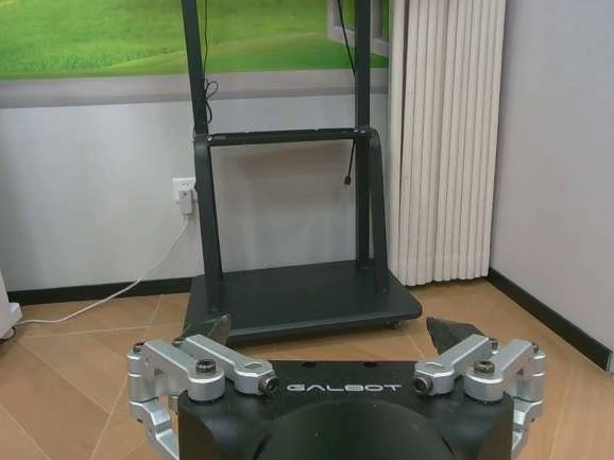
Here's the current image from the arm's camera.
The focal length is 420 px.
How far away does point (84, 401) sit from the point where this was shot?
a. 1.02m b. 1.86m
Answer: a
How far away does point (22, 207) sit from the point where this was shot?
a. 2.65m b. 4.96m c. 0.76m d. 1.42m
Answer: d
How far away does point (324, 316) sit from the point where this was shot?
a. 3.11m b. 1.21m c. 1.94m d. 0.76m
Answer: b
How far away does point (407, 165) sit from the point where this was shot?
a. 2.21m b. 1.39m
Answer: b
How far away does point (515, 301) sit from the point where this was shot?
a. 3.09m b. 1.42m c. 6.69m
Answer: b
